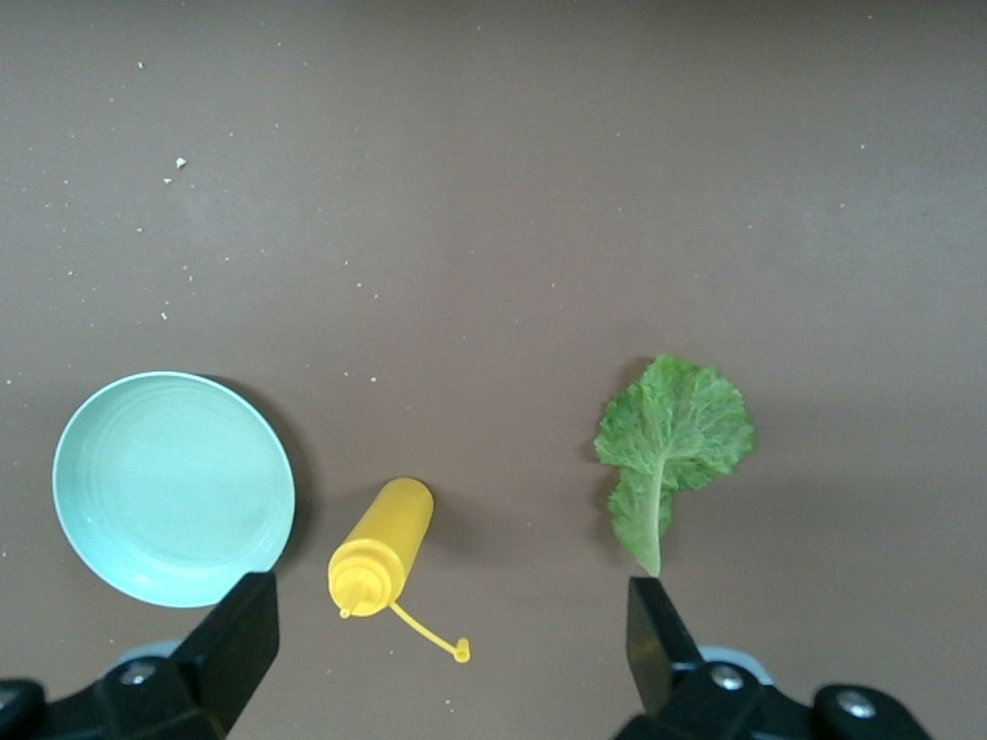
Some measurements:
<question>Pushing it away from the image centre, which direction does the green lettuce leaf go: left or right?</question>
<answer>Right.</answer>
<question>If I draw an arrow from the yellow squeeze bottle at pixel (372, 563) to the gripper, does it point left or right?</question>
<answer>Right.</answer>
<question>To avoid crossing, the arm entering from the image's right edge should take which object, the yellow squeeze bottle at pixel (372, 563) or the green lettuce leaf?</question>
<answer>The green lettuce leaf.</answer>
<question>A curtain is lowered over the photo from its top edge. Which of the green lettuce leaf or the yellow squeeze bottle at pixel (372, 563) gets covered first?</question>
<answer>The green lettuce leaf.</answer>
